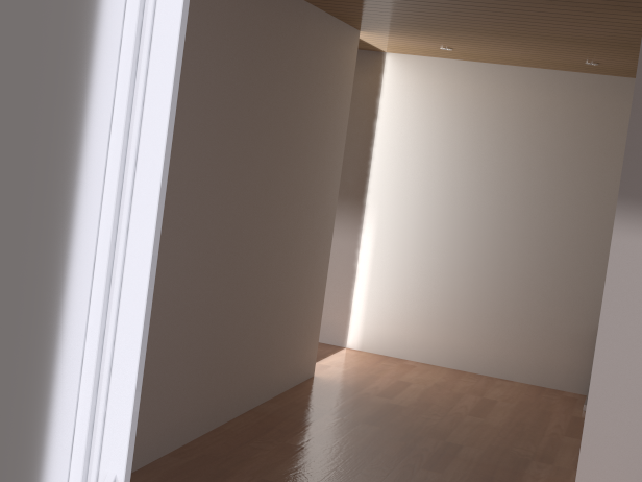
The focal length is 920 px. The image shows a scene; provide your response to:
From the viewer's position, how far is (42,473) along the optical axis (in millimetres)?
1934

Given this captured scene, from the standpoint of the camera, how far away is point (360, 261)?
331 inches

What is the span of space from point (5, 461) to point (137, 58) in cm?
87

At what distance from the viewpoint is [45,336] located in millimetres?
1916

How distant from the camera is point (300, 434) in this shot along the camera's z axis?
228 inches

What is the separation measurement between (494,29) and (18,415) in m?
4.75

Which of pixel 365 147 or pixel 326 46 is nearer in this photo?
pixel 326 46

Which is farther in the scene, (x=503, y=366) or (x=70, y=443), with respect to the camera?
(x=503, y=366)

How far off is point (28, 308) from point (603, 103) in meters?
6.52

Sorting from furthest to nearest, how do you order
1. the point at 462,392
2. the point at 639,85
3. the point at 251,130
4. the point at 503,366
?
1. the point at 503,366
2. the point at 462,392
3. the point at 251,130
4. the point at 639,85

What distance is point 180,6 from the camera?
1.81m

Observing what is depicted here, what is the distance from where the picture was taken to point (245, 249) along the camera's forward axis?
225 inches

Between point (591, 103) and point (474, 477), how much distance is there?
365 cm

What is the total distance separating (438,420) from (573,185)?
250 cm

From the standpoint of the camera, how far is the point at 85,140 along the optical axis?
1865 millimetres

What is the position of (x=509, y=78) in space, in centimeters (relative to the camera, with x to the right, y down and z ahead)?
(162, -140, 785)

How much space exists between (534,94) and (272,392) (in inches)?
134

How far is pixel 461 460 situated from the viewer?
5.66 meters

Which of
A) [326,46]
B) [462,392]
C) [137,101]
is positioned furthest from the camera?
[462,392]

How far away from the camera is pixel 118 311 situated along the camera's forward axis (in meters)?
1.89

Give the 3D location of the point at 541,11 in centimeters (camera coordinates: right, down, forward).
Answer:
(124, -129, 510)

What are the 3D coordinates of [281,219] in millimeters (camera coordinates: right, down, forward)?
(-257, -143, 6181)

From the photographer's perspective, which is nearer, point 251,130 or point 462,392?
point 251,130
